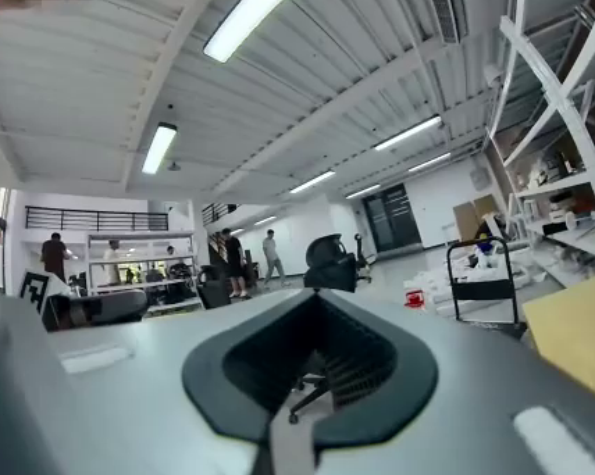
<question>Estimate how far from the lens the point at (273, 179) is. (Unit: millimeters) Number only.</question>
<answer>4572</answer>
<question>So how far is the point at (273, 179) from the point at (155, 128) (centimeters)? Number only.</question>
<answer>271.3</answer>
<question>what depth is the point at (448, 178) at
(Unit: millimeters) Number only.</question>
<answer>4914</answer>
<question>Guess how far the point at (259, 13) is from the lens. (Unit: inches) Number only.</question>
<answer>31.5</answer>
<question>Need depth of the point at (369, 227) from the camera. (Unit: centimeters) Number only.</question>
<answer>625.9</answer>
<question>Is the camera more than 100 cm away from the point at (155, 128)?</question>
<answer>Yes.</answer>
